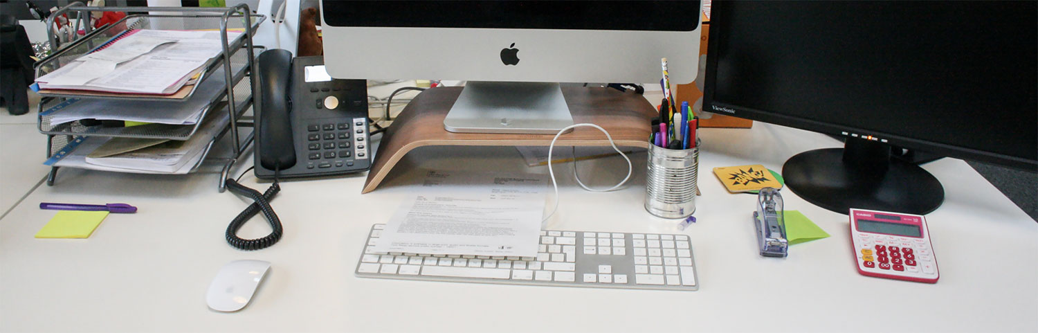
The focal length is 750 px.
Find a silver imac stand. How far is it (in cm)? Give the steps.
Pixel: (508, 108)
Endpoints: (448, 112), (569, 108)
Apparent size = √((569 - 448)² + (112 - 108)²) = 121 px
True size ≈ 18.4 cm
Distance from the camera = focal length · true size / apparent size = 750 · 18.4 / 121 = 114.0 cm
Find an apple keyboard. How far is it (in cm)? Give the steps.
Pixel: (552, 262)
Endpoints: (359, 264), (693, 262)
Apparent size = √((693 - 359)² + (264 - 262)²) = 334 px
True size ≈ 40.1 cm
Distance from the camera = focal length · true size / apparent size = 750 · 40.1 / 334 = 90.0 cm
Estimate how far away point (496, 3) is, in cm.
103.8
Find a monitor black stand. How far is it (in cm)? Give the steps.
Pixel: (863, 179)
Endpoints: (782, 169), (944, 192)
Apparent size = √((944 - 782)² + (192 - 169)²) = 164 px
True size ≈ 24.2 cm
Distance from the camera = focal length · true size / apparent size = 750 · 24.2 / 164 = 110.7 cm
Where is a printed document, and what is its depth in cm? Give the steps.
Pixel: (468, 214)
Endpoints: (385, 227), (543, 204)
Apparent size = √((543 - 385)² + (227 - 204)²) = 160 px
True size ≈ 21.4 cm
Distance from the camera = focal length · true size / apparent size = 750 · 21.4 / 160 = 100.3 cm
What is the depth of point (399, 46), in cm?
106.7
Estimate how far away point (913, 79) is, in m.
0.97
